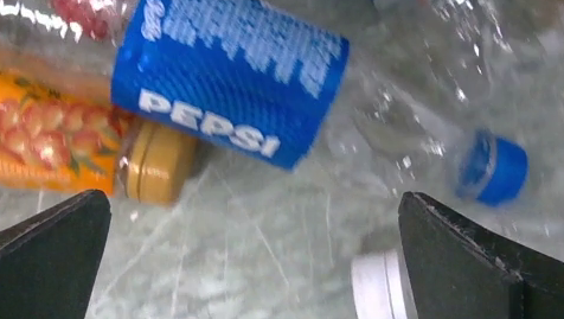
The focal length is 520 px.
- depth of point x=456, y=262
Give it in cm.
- 10.5 cm
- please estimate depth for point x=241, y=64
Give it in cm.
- 17.8 cm
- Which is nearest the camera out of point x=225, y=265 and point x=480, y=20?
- point x=480, y=20
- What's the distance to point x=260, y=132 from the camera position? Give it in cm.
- 19.0 cm
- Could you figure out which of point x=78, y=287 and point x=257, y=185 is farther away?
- point x=257, y=185
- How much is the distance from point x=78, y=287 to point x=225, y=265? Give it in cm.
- 12.3 cm
